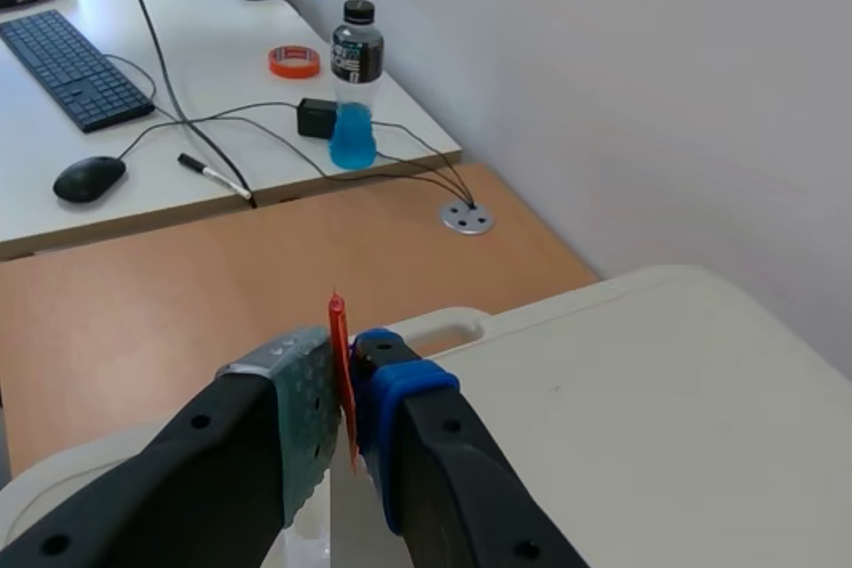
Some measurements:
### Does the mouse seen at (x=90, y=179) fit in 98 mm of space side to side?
Yes.

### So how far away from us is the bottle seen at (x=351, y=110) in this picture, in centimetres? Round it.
It's 88 cm away.

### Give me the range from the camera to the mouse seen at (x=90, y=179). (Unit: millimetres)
Around 808 mm.

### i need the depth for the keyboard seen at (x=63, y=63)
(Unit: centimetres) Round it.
Roughly 102 cm.

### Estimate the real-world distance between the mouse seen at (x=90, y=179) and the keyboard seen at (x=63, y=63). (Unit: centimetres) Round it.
36 cm

